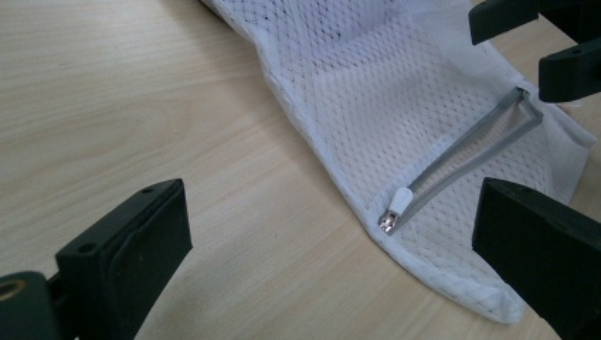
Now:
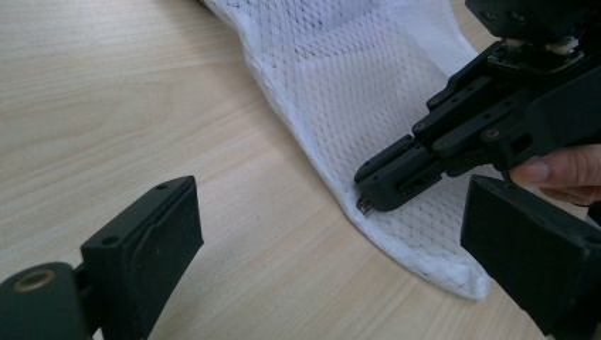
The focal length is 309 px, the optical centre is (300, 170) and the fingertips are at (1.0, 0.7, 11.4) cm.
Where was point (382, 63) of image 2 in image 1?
[403, 72]
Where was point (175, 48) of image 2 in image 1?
[194, 65]
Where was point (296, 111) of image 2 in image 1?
[316, 125]
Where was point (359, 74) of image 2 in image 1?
[379, 85]
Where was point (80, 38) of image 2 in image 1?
[104, 58]
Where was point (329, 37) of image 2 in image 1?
[348, 48]
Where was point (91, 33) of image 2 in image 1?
[115, 52]
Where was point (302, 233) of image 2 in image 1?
[322, 251]
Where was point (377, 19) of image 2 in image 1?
[398, 27]
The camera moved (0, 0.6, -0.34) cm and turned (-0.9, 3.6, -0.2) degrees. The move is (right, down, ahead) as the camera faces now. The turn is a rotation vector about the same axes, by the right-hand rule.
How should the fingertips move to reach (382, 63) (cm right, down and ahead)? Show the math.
Same point in image 1: (403, 72)
Lens distortion: small
Without the rotation = (403, 72) rotated by (0.9, -3.6, 0.2) degrees = (383, 69)
Parallax in y = 69 - 63 = 6 px, too small to triangulate
Depth by eye ~ 24.8 cm
Right of the camera = (x - centre x) * depth / focal length = (382 - 300) * 24.8 / 309 = 6.6 cm
Down from the camera = (y - centre y) * depth / focal length = (63 - 170) * 24.8 / 309 = -8.6 cm
From the fingertips = (right, down, depth) - fingertips = (6.6, -8.6, 24.8) - (1.0, 0.7, 11.4) = (5.6, -9.3, 13.4) cm
Would closing now pinch that exact spot? no
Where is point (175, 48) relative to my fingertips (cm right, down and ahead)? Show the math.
Same point in image 1: (194, 65)
Lens distortion: small
Without the rotation = (194, 65) rotated by (0.9, -3.6, 0.2) degrees = (172, 57)
Parallax in y = 57 - 48 = 9 px, too small to triangulate
Depth by eye ~ 18.8 cm
Right of the camera = (x - centre x) * depth / focal length = (175 - 300) * 18.8 / 309 = -7.6 cm
Down from the camera = (y - centre y) * depth / focal length = (48 - 170) * 18.8 / 309 = -7.4 cm
From the fingertips = (right, down, depth) - fingertips = (-7.6, -7.4, 18.8) - (1.0, 0.7, 11.4) = (-8.6, -8.1, 7.4) cm
Would closing now pinch that exact spot? no
